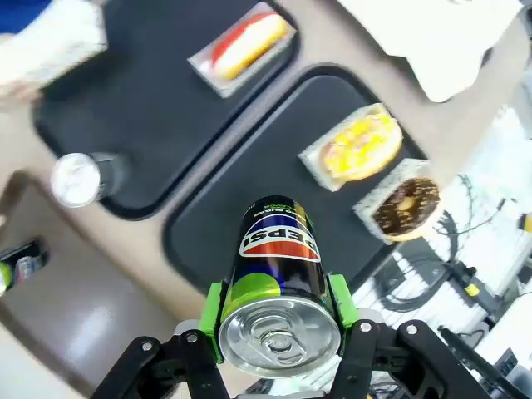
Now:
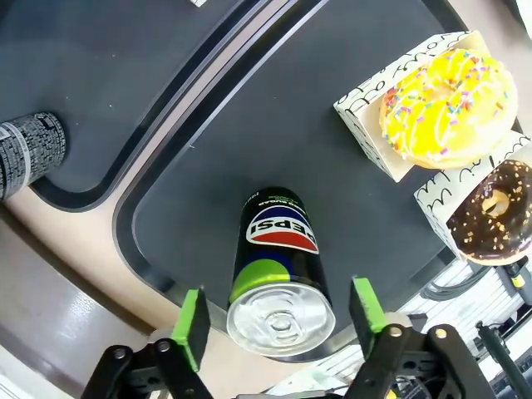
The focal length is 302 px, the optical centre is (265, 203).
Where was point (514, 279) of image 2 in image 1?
[467, 289]
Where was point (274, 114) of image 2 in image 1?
[265, 161]
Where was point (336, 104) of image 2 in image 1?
[299, 154]
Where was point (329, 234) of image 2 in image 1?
hidden
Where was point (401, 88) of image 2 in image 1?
[334, 141]
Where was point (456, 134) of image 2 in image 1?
[360, 159]
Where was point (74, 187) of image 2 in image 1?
[134, 204]
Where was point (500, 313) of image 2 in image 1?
[466, 324]
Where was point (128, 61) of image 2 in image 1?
[179, 127]
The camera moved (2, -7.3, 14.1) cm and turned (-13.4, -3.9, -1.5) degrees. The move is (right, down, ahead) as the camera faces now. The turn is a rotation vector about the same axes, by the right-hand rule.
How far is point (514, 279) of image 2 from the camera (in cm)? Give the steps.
Match in image 1: (467, 289)
Lens distortion: too large to triangulate
Depth by eye: about 44.1 cm
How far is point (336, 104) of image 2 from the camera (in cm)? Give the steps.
Match in image 1: (299, 154)
Lens distortion: too large to triangulate
Depth by eye: about 20.2 cm
